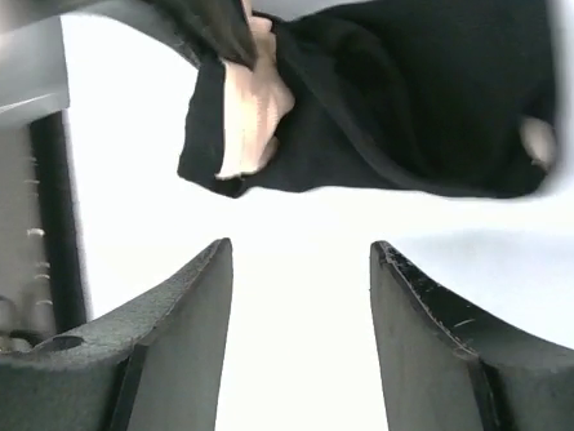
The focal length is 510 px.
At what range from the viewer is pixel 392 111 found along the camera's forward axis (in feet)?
0.677

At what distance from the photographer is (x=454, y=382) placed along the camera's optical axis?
0.066 meters

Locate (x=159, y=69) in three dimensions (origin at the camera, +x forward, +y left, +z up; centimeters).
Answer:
(26.4, 6.7, 7.7)

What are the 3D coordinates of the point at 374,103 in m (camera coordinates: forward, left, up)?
(0.208, -0.037, 0.047)

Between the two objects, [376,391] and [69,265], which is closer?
[376,391]

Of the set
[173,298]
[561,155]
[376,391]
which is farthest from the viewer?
[376,391]

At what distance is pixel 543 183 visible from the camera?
0.194 meters

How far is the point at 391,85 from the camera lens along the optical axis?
0.673 ft

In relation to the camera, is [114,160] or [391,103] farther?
[114,160]

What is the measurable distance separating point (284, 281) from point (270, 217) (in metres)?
0.032

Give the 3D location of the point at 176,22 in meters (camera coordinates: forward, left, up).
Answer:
(0.167, 0.037, 0.065)

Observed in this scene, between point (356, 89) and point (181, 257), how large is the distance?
0.430ft

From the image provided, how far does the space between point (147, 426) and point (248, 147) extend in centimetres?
14.4

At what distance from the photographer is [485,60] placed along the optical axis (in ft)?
0.634

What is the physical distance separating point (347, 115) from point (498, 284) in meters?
0.094

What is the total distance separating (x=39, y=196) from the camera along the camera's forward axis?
0.315m

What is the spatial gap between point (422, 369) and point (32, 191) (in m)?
0.294

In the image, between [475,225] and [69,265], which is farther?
[69,265]

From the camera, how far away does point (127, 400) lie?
6.5 cm

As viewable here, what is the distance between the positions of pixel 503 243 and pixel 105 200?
0.212 meters

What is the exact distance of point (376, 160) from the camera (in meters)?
0.199

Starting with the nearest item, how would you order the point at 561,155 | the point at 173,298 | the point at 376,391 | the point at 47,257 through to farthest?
1. the point at 173,298
2. the point at 561,155
3. the point at 376,391
4. the point at 47,257

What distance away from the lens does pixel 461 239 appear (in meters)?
0.211
